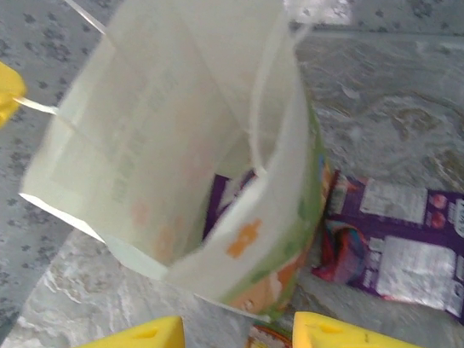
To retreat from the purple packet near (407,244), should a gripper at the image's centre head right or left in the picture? Left.
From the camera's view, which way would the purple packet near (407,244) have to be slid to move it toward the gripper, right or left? Left.
